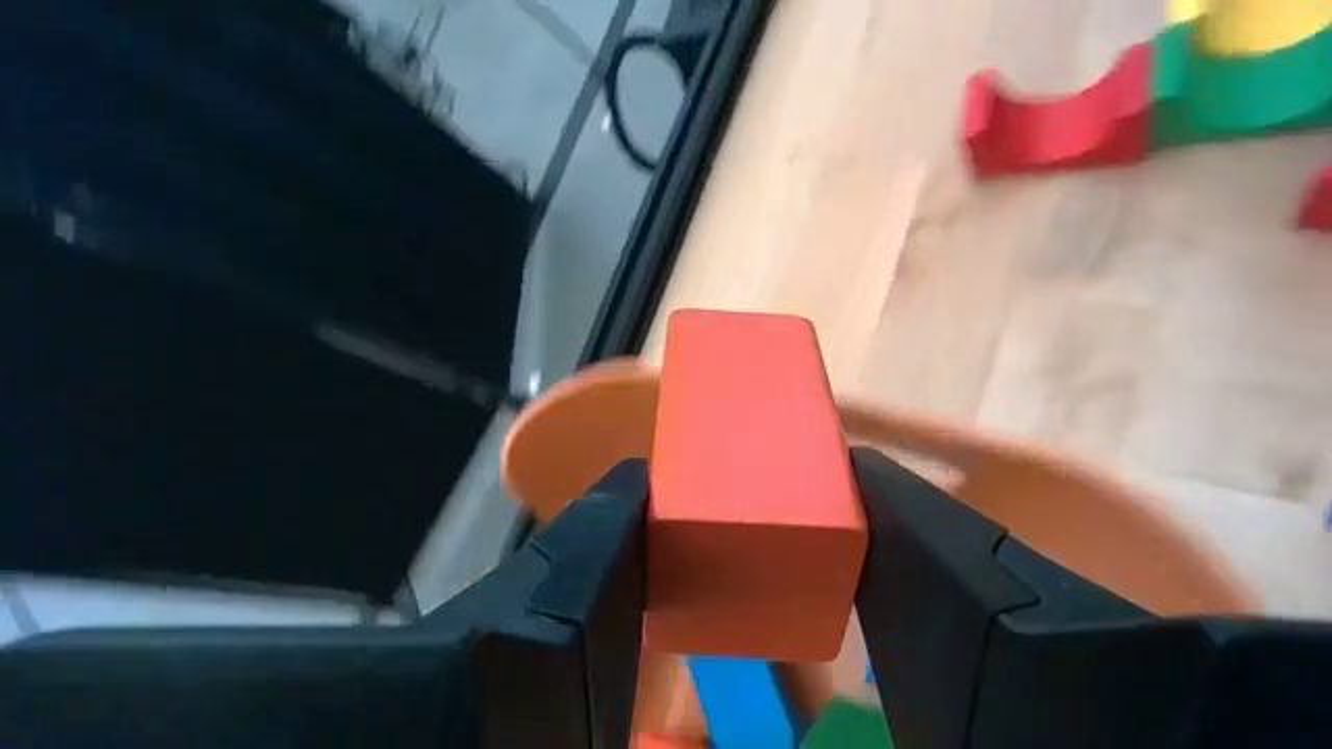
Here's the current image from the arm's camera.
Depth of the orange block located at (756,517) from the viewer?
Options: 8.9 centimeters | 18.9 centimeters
8.9 centimeters

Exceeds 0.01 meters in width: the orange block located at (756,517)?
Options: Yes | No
Yes

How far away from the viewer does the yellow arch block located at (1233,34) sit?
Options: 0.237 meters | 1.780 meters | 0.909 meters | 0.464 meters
0.237 meters

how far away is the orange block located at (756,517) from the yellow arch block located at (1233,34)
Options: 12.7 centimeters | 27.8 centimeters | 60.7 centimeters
27.8 centimeters

